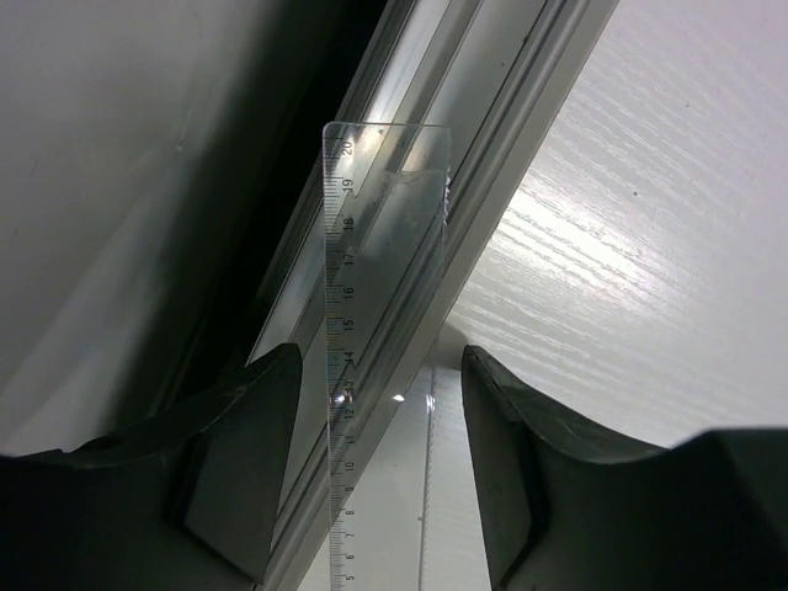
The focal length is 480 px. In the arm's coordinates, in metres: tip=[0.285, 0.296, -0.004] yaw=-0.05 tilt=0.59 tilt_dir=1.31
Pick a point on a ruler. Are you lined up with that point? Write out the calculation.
Ruler: at (384, 171)
Where the gripper would land: (378, 354)
Offset right in the image: about 0.002 m
Offset up in the image: about 0.055 m
Image right, in the arm's axes = (cos(yaw), sin(yaw)) = (cos(-0.05), sin(-0.05)) = (0.999, -0.050)
Image up, in the arm's axes = (-sin(yaw), cos(yaw)) = (0.050, 0.999)
Move = offset right * image right + offset up * image up = 0.002 * (0.999, -0.050) + 0.055 * (0.050, 0.999) = (0.005, 0.055) m
Target = tip + move = (0.285, 0.296) + (0.005, 0.055) = (0.290, 0.351) m
Distance to move = sqrt(0.005^2 + 0.055^2) = 0.055 m
Lined up (within 0.02 m)? 0.055 >= 0.02, so no
